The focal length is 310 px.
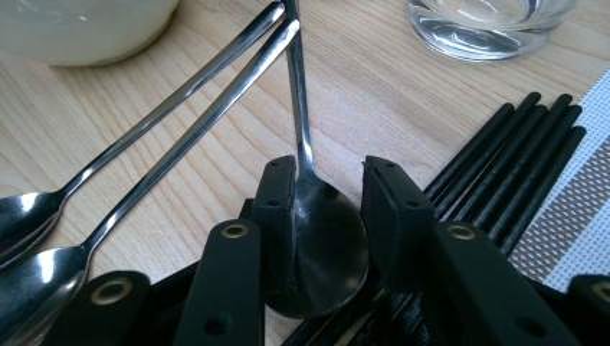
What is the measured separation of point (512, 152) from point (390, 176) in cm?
5.8

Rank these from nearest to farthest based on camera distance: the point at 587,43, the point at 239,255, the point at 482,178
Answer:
the point at 239,255
the point at 482,178
the point at 587,43

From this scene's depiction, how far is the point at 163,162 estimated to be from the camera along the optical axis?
0.425 feet

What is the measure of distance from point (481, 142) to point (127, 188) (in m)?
0.138

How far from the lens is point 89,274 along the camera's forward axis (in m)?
0.113

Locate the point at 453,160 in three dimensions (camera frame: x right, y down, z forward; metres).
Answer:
(0.054, -0.004, 0.113)

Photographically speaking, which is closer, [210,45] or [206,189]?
[206,189]

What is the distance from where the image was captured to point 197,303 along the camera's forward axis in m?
0.050

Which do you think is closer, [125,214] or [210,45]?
[125,214]

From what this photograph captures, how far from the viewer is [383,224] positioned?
78mm

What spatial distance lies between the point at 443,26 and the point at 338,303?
0.120m

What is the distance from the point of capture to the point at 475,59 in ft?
0.431

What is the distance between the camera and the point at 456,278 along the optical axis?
56 millimetres

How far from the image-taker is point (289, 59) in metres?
0.145

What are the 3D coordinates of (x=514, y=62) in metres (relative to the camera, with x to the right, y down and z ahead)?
(0.088, -0.046, 0.130)

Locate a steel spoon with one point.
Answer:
(321, 244)

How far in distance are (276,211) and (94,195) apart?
0.316 feet

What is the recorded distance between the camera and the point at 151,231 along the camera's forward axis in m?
0.117
